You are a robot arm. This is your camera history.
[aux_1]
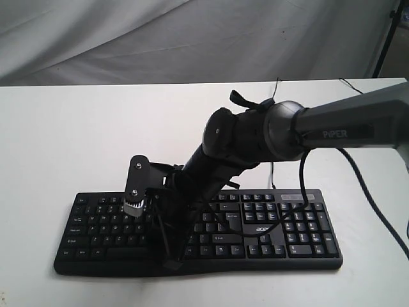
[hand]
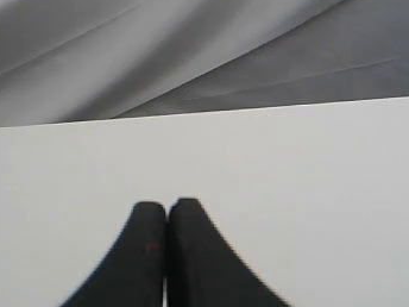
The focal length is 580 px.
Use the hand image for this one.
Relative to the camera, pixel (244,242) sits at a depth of 17.3 in.
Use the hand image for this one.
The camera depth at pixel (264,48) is 45.7 in.
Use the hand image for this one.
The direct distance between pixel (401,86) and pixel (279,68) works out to 9.5 in.
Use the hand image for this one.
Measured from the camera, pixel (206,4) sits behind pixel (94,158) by 21.0 in.
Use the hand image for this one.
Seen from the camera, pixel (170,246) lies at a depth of 3.9 in.
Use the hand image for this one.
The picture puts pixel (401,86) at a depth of 47.0 in.
